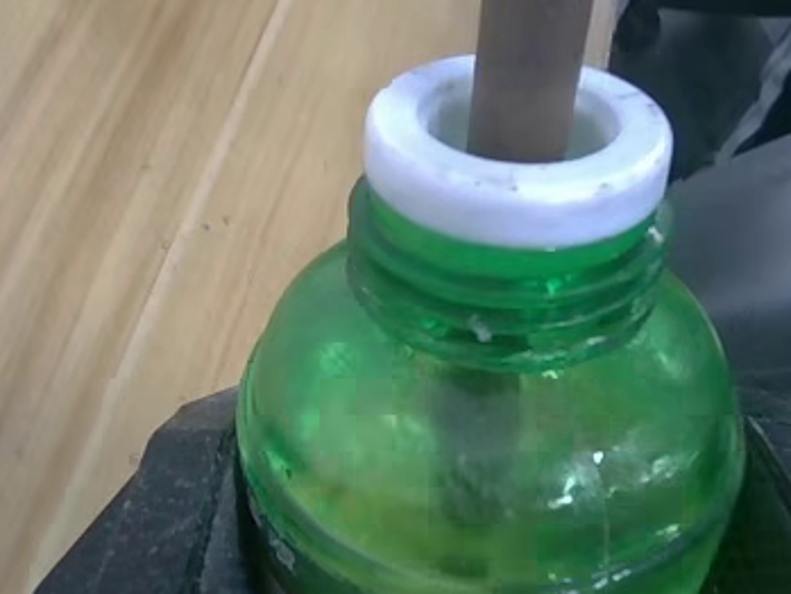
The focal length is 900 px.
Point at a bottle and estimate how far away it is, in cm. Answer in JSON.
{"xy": [490, 434], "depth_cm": 6.4}
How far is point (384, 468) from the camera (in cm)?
6.5
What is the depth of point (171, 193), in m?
0.210
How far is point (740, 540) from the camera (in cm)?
7.5
